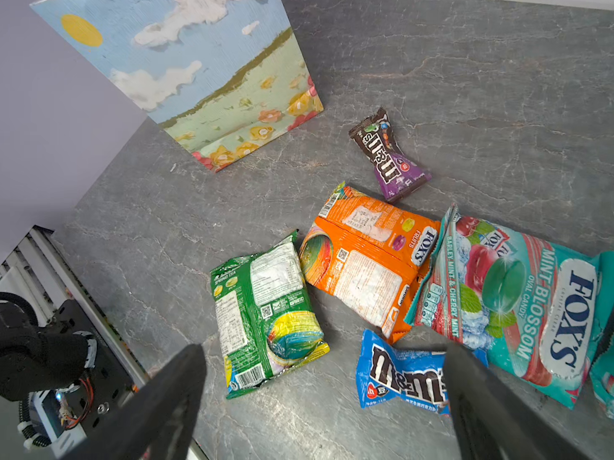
Input: If the green packet at pixel [270, 331] were nudged slightly to the left in the image, would the gap between it and the orange pouch in the photo shrink?
Output: no
Input: If you crop this photo from the top edge downward, is the orange pouch the last of the two to be cut away, compared with the green packet at pixel [270, 331]?
Output: no
Input: Treated as a south-up map, would the green packet at pixel [270, 331] lie to the north of the orange pouch?
Output: yes
Input: If I tell someone standing where the camera is to look right of the green packet at pixel [270, 331] to find the orange pouch, is that correct advice?
Output: yes
